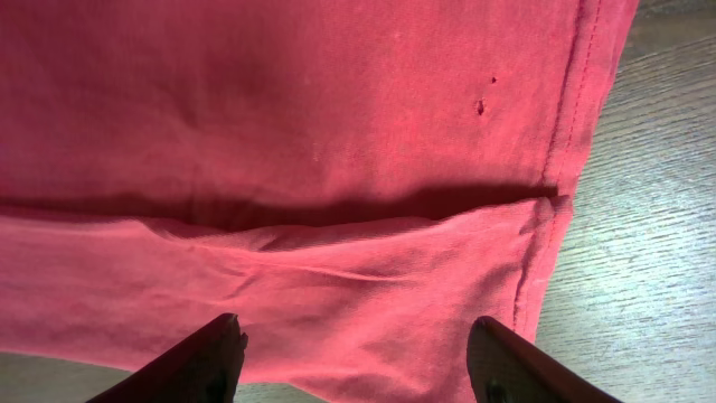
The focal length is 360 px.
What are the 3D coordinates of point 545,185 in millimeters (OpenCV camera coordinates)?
(79, -6, 150)

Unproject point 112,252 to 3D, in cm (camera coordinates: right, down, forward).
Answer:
(-13.0, 2.8, 19.3)

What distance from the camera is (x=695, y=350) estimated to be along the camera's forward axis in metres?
0.17

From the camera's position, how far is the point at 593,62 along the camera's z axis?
0.13 metres

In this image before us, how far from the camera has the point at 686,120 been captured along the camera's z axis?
0.14 meters

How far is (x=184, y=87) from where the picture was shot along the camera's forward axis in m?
0.16

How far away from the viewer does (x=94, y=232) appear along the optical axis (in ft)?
0.61

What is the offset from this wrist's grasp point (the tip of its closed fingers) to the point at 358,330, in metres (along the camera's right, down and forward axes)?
(0.002, 0.032, 0.090)

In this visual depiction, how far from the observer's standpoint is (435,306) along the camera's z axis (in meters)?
0.17

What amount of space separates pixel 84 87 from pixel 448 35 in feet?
0.53

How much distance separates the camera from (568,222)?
0.15 metres

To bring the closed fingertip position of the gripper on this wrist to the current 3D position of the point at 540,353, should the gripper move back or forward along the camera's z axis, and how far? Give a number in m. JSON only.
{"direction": "back", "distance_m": 0.023}

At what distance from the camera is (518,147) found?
0.15 m

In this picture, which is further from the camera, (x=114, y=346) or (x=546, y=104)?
(x=114, y=346)

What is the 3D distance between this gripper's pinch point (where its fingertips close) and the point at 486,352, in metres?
0.03

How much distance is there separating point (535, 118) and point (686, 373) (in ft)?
0.49

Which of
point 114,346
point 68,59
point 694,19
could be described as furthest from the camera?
point 114,346

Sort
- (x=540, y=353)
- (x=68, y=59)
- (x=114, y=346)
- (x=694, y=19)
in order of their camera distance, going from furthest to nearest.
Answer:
(x=114, y=346) > (x=68, y=59) > (x=694, y=19) > (x=540, y=353)

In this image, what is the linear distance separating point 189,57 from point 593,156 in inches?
6.80

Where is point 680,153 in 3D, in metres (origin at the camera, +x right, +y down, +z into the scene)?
(0.129, -0.018, 0.142)

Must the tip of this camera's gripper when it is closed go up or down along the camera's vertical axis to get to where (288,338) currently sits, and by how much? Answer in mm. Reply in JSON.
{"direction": "down", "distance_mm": 40}

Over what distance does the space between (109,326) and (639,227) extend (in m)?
0.28

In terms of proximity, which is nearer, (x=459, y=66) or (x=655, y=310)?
(x=459, y=66)

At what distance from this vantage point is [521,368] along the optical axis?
67 mm

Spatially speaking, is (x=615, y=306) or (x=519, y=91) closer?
(x=519, y=91)

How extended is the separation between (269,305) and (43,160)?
0.14 meters

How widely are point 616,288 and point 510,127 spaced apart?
92 mm
